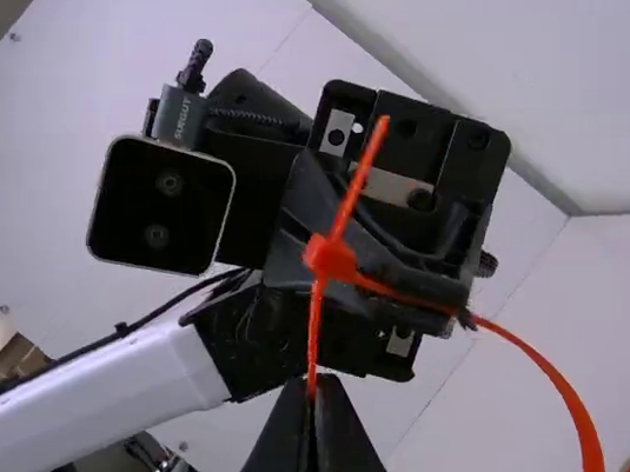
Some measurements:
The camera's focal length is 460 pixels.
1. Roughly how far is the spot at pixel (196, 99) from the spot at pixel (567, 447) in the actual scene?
553 mm
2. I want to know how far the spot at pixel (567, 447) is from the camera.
510 mm
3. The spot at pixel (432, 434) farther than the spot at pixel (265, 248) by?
577 mm
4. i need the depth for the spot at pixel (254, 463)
62 mm
